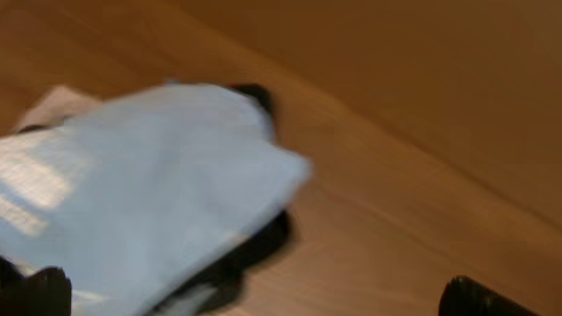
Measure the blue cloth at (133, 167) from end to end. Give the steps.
Physical size: about 21.8 cm
Edge pixels: (10, 259), (235, 92)
Size in pixels = sqrt((235 - 10)^2 + (259 - 92)^2) = 280 px
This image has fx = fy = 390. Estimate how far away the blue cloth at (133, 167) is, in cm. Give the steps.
Depth = focal length * physical size / size in pixels = 390 * 21.8 / 280 = 30.4 cm
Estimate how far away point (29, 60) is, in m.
0.505
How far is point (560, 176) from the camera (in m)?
0.620
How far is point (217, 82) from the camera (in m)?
0.590
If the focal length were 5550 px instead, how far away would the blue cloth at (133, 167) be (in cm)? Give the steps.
Depth = focal length * physical size / size in pixels = 5550 * 21.8 / 280 = 432.1 cm
